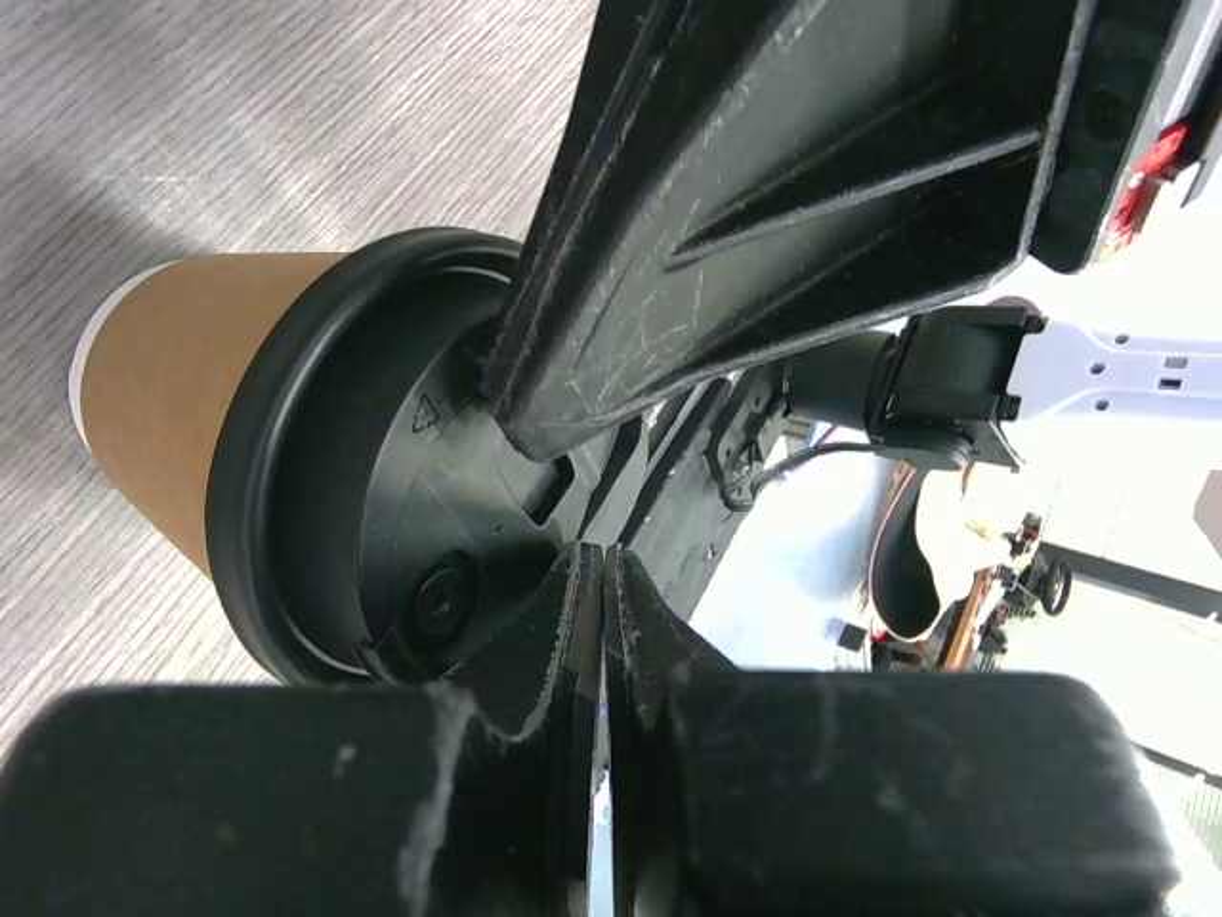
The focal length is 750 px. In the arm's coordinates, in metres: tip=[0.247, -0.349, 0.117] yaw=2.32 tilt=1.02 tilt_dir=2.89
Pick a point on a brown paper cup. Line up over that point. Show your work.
Brown paper cup: at (167, 348)
Where the gripper would land: (286, 439)
Gap right in the picture ≈ -0.047 m
Gap up in the picture ≈ 0.042 m
Picture right, in the arm's axes = (cos(yaw), sin(yaw)) = (cos(2.32), sin(2.32)) = (-0.681, 0.732)
Picture up, in the arm's axes = (-sin(yaw), cos(yaw)) = (-0.732, -0.681)
Move = gap right * picture right + gap up * picture up = -0.047 * (-0.681, 0.732) + 0.042 * (-0.732, -0.681) = (0.001, -0.063) m
New position = tip + move = (0.247, -0.349) + (0.001, -0.063) = (0.248, -0.412) m
Length of the move = sqrt(0.001^2 + (-0.063)^2) = 0.063 m
Already lined up (within 0.02 m)? 0.063 >= 0.02, so no
